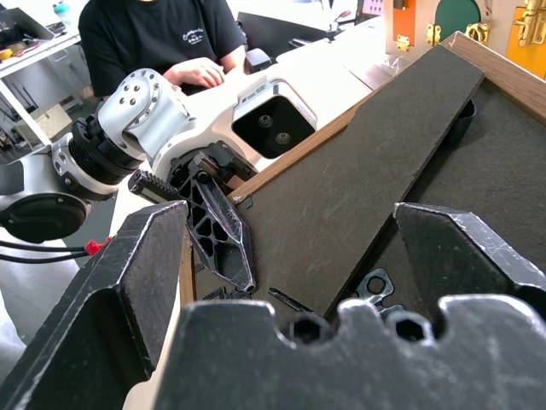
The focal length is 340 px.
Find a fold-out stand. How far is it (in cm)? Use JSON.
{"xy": [367, 172], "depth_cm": 14.6}
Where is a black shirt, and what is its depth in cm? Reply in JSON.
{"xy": [162, 35], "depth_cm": 94.4}
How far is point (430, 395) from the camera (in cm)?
4.0
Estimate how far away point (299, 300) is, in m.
0.133
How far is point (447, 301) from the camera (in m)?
0.052
